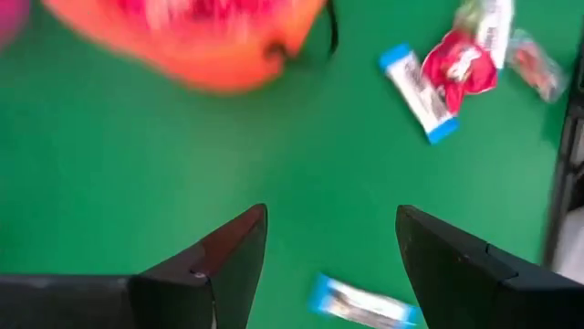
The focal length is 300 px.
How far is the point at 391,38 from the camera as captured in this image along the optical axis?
282mm

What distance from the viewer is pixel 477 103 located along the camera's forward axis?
28.8cm

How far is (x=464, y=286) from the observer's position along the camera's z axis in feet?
0.22

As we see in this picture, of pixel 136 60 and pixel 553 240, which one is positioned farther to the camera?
pixel 553 240

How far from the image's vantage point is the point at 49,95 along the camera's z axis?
25.8 centimetres

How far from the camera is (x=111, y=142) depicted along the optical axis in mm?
261

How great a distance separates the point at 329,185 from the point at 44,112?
0.860 ft

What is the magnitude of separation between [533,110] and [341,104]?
195 mm

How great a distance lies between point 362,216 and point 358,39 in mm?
167

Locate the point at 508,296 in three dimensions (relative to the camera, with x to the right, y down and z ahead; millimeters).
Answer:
(39, 24, 54)

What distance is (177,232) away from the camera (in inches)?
10.44

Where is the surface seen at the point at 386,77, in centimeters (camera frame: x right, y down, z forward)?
(8.7, -8.6, 28.1)

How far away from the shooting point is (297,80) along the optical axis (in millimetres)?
275

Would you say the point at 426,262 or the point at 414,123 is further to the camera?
the point at 414,123

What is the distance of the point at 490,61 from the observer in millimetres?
277

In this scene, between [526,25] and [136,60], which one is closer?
[136,60]

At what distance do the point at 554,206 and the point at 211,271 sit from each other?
0.36 metres
